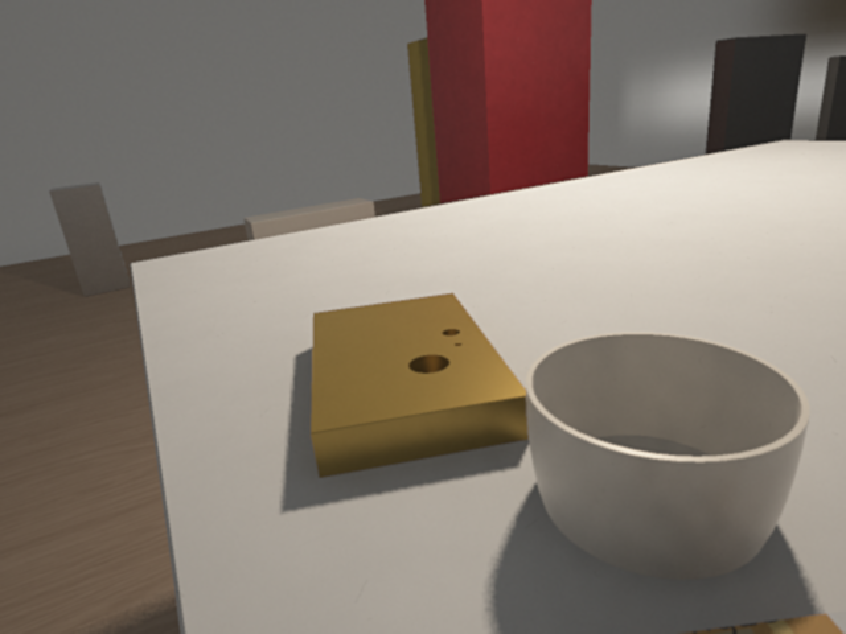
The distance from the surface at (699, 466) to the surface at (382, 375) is 7.1 inches.
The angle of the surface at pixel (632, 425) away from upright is 13 degrees.
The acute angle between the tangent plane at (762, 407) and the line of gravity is 2 degrees.
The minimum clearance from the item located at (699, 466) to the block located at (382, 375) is 0.6 inches.
